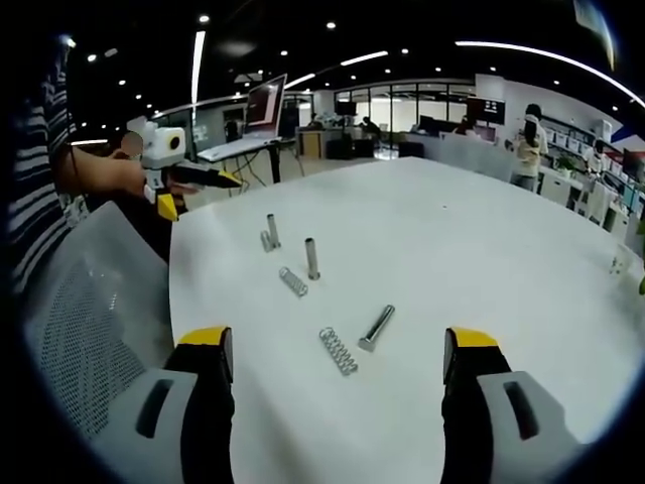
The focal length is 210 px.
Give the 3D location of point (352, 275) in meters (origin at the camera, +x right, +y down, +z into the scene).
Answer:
(0.028, 0.050, 0.288)

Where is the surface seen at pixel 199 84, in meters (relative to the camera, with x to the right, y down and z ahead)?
(-3.473, -4.049, 3.649)

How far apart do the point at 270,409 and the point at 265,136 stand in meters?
0.807

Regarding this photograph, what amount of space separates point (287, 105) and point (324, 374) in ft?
19.450

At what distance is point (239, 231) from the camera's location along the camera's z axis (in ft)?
1.383

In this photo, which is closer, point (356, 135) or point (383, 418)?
point (383, 418)

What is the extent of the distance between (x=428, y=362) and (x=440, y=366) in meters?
0.013

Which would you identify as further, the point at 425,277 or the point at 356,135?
the point at 356,135

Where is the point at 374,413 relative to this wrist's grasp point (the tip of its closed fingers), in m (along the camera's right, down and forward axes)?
(0.031, 0.081, 0.003)

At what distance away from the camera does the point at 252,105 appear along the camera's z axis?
766mm

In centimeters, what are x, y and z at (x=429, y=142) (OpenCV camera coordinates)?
(213.2, -209.4, 396.5)

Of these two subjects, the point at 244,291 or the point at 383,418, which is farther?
the point at 244,291

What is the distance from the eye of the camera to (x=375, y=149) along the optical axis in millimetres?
5077

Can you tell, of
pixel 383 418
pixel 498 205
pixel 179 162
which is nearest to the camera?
pixel 383 418

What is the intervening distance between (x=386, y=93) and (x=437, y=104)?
4.853 feet

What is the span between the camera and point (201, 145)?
14.336 ft

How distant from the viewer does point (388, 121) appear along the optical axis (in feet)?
16.813

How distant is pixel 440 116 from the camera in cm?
424.4

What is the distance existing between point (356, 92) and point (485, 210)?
6196 mm

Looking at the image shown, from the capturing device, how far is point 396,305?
0.236 meters

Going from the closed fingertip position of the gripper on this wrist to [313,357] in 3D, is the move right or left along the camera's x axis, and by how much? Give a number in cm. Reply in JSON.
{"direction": "left", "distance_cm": 2.1}

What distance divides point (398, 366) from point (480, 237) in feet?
1.048

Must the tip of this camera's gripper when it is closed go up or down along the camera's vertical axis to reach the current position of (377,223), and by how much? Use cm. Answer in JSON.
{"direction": "up", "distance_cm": 9.3}

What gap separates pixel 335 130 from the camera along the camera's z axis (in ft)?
15.331

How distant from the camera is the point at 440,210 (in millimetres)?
465

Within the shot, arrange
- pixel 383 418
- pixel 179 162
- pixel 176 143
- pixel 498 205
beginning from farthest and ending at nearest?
pixel 498 205
pixel 179 162
pixel 176 143
pixel 383 418

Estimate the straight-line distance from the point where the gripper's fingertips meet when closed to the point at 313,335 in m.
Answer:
0.093
